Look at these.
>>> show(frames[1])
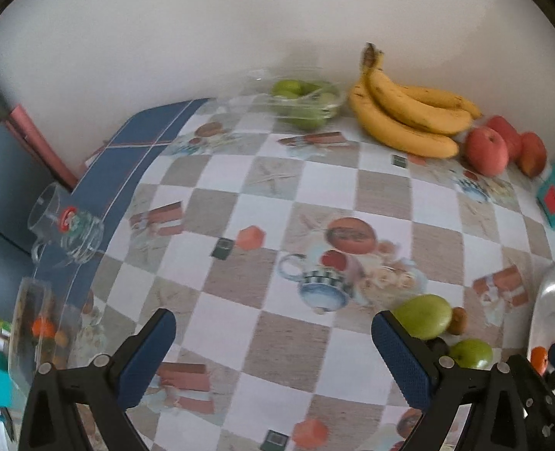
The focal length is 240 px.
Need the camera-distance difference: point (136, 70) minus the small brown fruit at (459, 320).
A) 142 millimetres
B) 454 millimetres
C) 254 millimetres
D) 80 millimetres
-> C
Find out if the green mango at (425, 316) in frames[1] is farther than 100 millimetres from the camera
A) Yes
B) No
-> A
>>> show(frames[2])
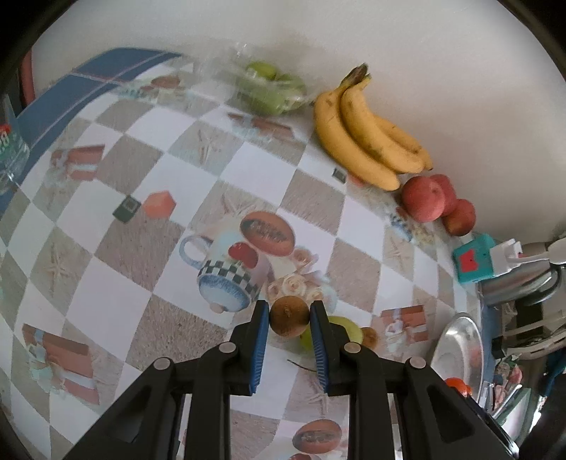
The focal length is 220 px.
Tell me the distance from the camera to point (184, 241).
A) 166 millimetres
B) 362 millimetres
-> A
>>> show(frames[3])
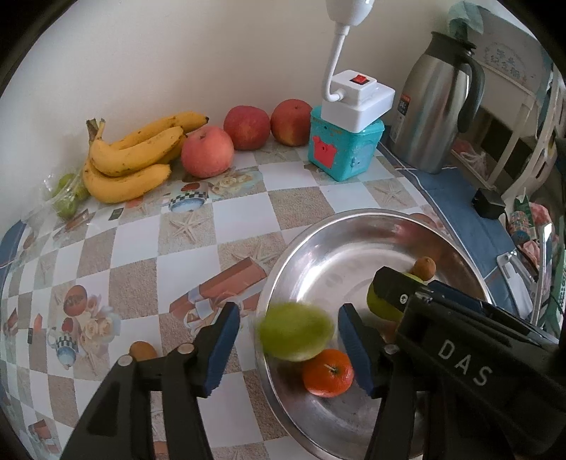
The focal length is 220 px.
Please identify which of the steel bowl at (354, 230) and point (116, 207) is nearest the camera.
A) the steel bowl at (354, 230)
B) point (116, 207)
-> A
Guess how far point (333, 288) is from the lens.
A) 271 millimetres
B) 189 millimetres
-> B
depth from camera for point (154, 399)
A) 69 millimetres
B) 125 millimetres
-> B
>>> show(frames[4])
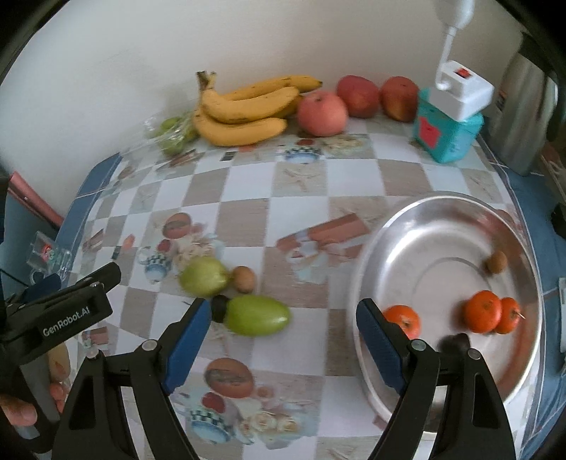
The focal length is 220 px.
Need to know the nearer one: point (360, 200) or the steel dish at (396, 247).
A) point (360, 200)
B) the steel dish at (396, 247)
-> B
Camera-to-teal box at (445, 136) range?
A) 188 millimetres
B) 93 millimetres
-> A
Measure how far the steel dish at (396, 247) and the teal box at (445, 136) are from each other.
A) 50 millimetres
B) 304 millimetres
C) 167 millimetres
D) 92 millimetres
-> C
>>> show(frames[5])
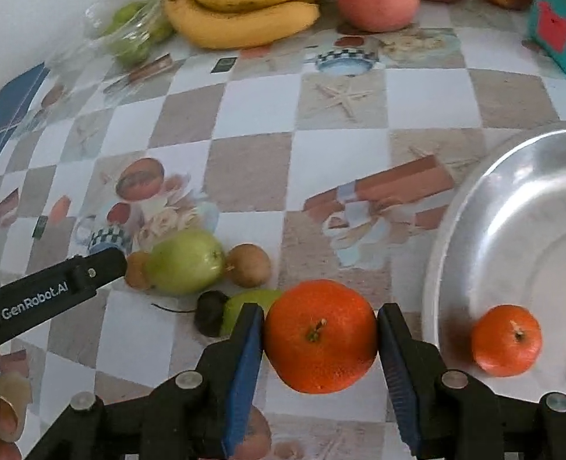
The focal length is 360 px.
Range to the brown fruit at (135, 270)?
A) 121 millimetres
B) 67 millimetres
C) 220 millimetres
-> C
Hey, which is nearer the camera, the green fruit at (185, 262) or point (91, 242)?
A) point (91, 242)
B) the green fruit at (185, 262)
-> B
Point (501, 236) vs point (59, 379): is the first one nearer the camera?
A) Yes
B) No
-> A
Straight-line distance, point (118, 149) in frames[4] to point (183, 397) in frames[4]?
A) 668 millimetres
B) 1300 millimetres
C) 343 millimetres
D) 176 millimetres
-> A
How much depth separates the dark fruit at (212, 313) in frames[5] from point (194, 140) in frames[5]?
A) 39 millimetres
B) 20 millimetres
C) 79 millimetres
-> C
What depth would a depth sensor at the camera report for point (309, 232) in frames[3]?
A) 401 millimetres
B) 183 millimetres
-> B
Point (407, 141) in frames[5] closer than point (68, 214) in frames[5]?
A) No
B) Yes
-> B
